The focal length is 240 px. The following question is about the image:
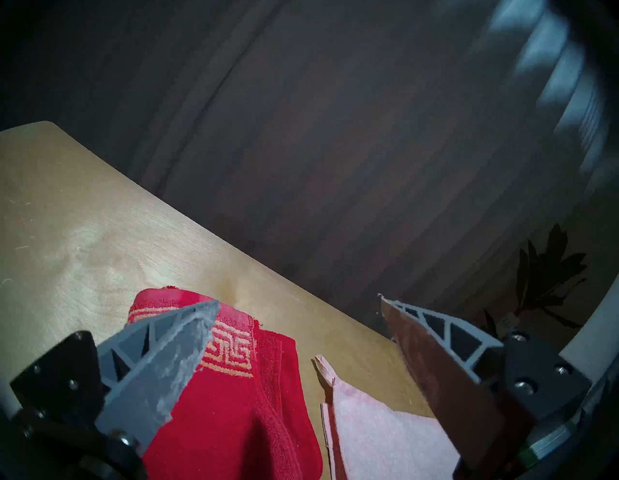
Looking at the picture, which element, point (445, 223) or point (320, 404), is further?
point (445, 223)

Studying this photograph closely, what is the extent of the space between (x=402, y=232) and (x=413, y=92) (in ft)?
1.898

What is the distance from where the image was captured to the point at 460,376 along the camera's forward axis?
0.061m

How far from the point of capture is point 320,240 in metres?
1.051

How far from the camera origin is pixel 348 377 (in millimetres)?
369

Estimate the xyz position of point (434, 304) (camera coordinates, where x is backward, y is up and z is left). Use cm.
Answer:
(-124.8, -36.7, -71.6)

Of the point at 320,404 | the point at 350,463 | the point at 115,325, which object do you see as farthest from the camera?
the point at 320,404

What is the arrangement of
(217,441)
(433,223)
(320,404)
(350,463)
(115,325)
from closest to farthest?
(217,441) < (115,325) < (350,463) < (320,404) < (433,223)

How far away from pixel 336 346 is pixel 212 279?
250mm

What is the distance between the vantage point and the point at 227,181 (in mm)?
923

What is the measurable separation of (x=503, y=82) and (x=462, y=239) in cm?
74.2

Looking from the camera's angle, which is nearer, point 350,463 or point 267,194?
point 350,463

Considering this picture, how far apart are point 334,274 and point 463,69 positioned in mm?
1035

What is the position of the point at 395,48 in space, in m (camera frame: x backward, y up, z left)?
(-0.755, 0.695, -0.328)

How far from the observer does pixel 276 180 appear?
93.4 centimetres

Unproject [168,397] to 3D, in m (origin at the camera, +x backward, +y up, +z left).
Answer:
(-0.069, -0.053, 0.046)

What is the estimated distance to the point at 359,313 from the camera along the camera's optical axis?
48.58 inches

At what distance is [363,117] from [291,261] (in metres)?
0.674

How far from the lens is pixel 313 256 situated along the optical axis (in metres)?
1.081

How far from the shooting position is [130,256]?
0.267 metres

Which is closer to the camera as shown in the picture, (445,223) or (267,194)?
(267,194)

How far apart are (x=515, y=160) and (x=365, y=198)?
0.756 m

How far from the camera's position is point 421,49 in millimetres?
758
